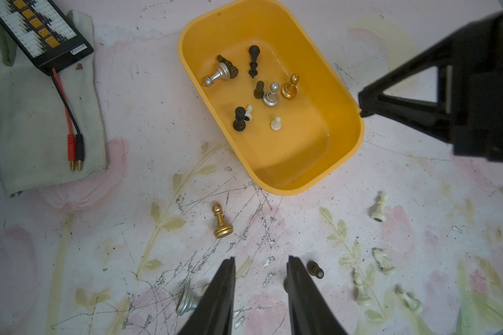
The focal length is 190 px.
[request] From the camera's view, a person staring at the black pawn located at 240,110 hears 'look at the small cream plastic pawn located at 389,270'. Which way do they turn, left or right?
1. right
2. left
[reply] 1. right
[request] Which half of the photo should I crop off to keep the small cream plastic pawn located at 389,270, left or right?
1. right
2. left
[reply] 2. left
